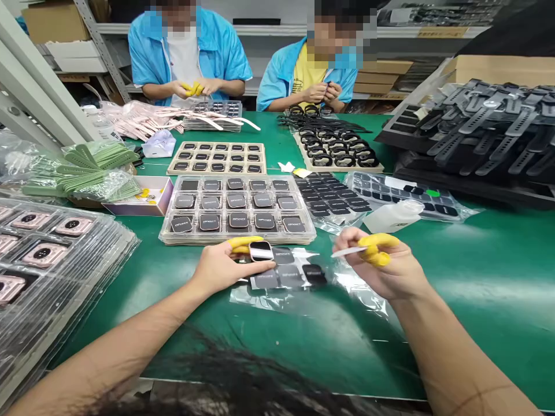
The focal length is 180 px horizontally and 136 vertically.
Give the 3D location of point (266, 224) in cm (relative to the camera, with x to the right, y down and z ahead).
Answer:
(-2.4, 4.5, 37.8)

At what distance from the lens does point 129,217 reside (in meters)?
0.347

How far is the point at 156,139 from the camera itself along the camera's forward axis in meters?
0.513

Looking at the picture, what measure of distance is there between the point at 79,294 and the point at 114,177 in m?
0.290

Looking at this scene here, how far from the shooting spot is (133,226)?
34.3 cm

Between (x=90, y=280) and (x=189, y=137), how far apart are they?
70.3cm

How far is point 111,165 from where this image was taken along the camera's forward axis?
1.158 feet

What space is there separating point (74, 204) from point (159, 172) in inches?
9.58

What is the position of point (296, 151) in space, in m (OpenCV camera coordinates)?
(0.058, -0.264, 0.695)

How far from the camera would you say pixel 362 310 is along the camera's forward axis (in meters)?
0.353

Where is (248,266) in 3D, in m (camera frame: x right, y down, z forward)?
(-0.045, 0.119, 0.276)

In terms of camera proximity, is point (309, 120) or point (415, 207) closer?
point (415, 207)

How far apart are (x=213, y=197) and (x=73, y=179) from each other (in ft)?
0.921

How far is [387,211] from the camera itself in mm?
447

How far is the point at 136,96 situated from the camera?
4.898ft

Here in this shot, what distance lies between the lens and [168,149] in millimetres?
554

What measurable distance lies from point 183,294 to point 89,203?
15.57 inches

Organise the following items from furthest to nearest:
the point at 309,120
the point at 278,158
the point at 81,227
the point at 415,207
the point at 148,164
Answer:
1. the point at 309,120
2. the point at 278,158
3. the point at 148,164
4. the point at 415,207
5. the point at 81,227

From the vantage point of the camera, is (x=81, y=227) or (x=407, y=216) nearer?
(x=81, y=227)

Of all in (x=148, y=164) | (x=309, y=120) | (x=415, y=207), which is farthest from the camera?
(x=309, y=120)

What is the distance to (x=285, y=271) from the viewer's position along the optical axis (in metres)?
0.317

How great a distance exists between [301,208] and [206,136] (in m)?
0.579

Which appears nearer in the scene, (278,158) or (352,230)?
(352,230)
